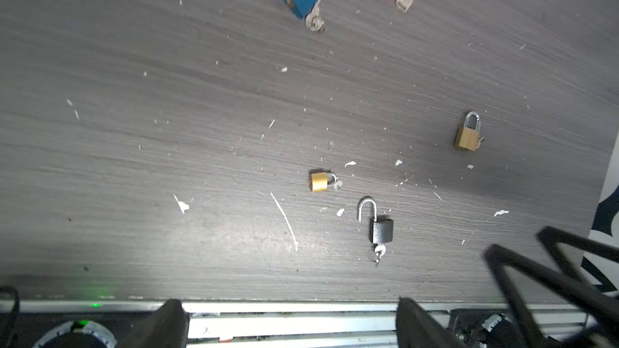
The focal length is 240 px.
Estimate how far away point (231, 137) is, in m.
0.261
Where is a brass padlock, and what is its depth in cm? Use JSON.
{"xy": [468, 136], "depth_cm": 34.9}
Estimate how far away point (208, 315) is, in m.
0.280
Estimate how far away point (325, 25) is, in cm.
27.5
